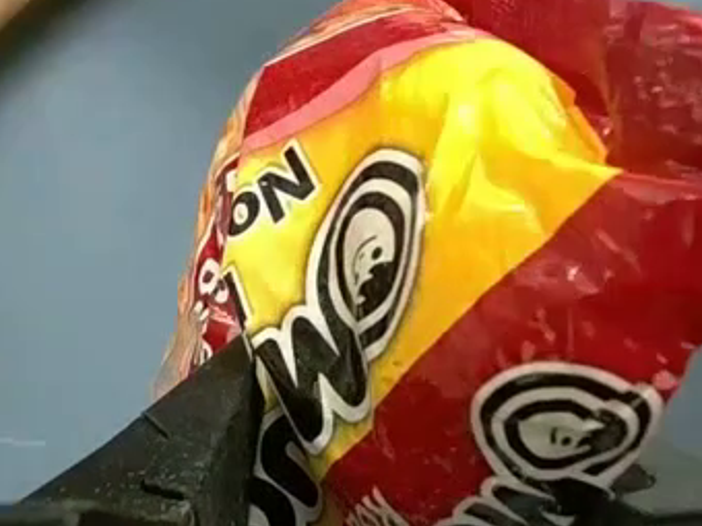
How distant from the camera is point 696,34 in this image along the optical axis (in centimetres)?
6.3

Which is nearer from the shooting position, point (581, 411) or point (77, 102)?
point (581, 411)

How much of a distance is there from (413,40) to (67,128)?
17.24 inches

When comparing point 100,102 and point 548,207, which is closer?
point 548,207

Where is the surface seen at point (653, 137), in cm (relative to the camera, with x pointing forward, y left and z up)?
(6.4, -2.8, 1.2)

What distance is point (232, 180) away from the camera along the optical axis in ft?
0.338

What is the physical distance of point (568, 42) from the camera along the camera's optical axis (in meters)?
0.074

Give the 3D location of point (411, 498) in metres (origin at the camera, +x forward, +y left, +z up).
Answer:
(0.074, -0.007, -0.026)

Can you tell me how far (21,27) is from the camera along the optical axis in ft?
1.734

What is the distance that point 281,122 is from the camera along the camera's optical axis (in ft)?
0.314

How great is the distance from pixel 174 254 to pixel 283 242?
11.32 inches

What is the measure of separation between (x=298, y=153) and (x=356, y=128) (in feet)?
0.037

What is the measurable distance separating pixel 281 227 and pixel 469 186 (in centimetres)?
3.2

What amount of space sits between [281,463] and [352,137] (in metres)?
0.043

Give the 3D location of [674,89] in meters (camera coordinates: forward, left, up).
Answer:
(0.063, -0.029, 0.016)

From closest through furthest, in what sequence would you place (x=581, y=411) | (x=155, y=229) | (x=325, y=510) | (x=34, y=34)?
(x=581, y=411) → (x=325, y=510) → (x=155, y=229) → (x=34, y=34)

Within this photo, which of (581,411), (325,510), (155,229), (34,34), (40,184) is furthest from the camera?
(34,34)

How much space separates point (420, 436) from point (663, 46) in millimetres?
45

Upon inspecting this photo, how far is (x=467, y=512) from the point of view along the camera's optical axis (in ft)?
0.238

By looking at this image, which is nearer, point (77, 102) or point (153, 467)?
point (153, 467)

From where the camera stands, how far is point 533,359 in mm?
63

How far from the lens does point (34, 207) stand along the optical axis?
0.439 meters

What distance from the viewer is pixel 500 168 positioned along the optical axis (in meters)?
0.067
